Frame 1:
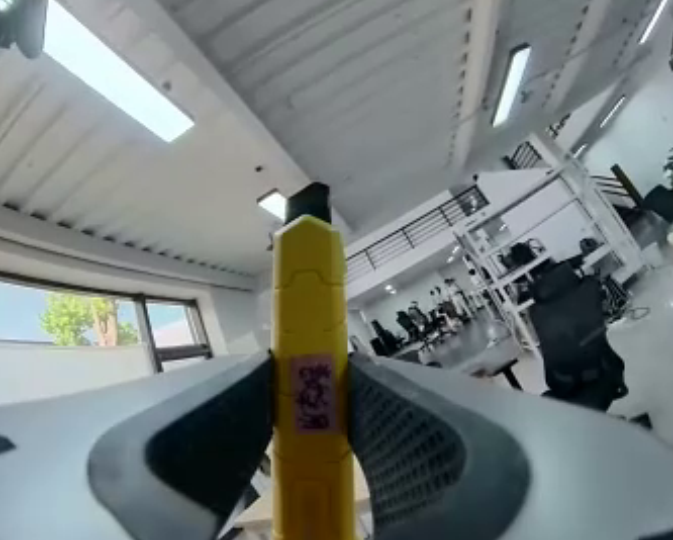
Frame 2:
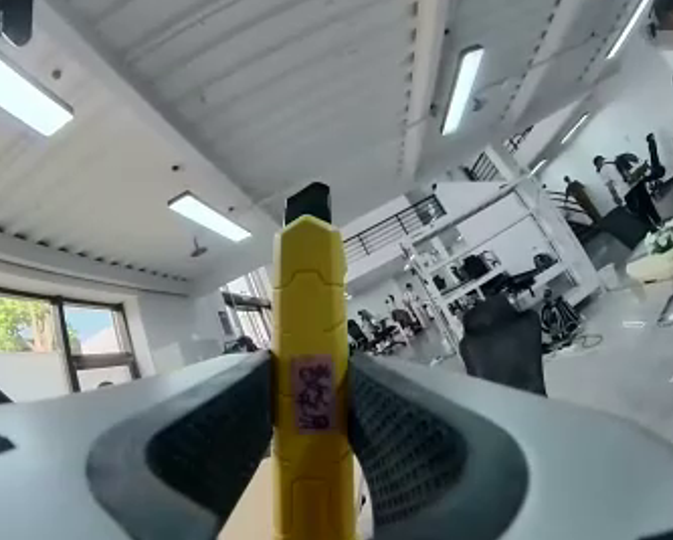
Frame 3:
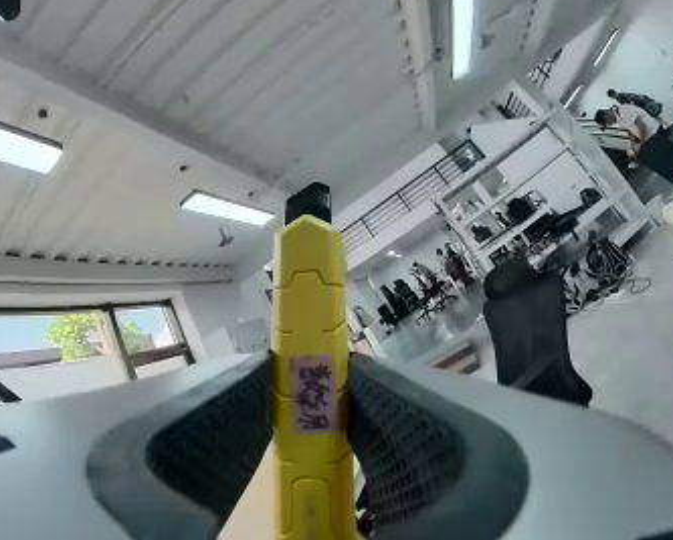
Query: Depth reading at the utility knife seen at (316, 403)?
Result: Estimated at 0.11 metres.
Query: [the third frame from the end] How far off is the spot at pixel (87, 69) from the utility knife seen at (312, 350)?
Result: Somewhere around 1.51 metres.
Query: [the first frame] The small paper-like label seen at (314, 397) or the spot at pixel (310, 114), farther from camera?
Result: The spot at pixel (310, 114), by depth.
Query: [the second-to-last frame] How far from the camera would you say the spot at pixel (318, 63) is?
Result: The depth is 1.92 metres.
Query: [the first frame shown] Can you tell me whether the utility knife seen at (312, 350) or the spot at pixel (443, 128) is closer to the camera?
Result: The utility knife seen at (312, 350) sits closer.
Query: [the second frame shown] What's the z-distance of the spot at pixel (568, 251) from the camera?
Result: Depth: 3.99 metres.
